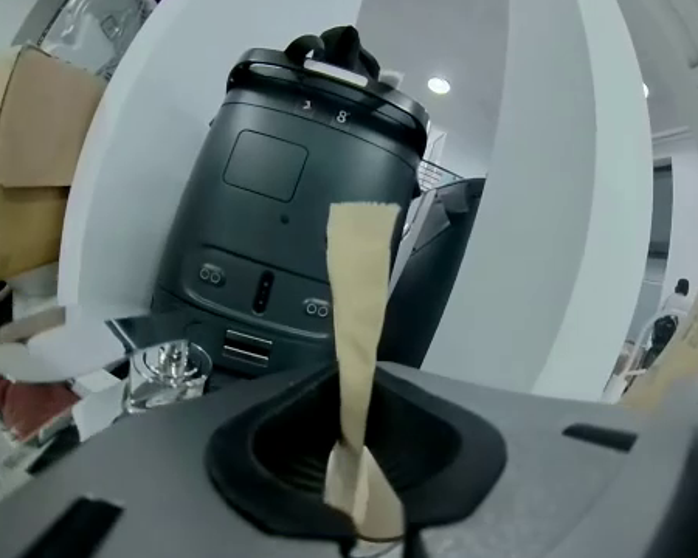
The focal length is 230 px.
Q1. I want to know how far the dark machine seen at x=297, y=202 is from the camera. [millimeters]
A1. Roughly 443 mm from the viewpoint.

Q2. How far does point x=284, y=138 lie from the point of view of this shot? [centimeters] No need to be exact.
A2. It's about 41 cm away.

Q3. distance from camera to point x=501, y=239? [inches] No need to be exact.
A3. 13 in from the camera.

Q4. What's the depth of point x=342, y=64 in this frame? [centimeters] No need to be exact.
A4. Roughly 43 cm from the viewpoint.

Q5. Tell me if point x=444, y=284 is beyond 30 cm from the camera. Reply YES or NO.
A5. YES

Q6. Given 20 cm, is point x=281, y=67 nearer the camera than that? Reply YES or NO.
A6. NO

